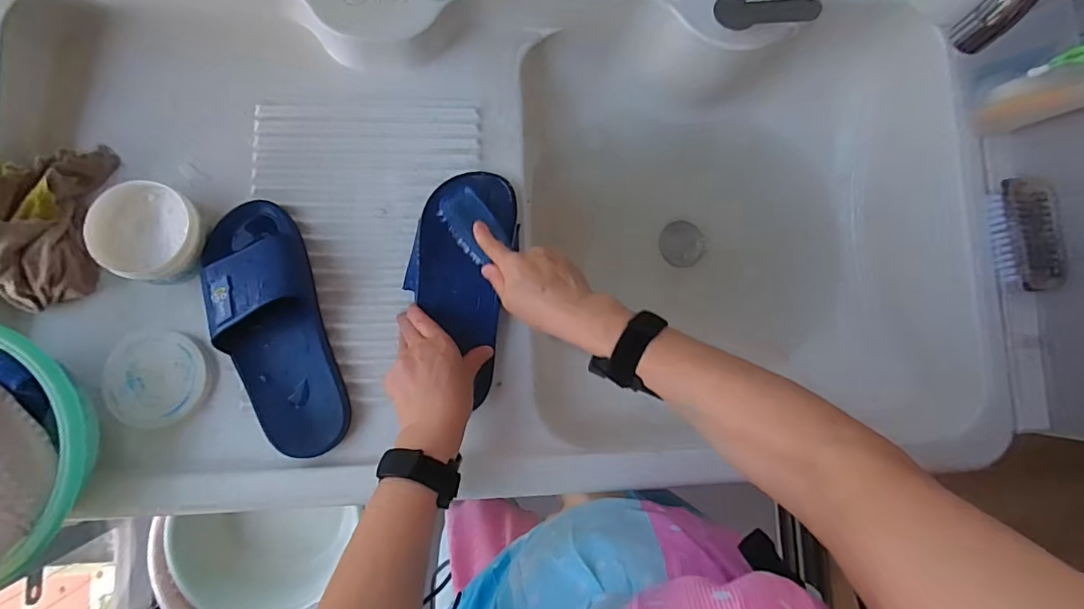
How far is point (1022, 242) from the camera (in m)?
0.551
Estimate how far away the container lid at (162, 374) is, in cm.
50.4
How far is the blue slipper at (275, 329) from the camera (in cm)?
50.5
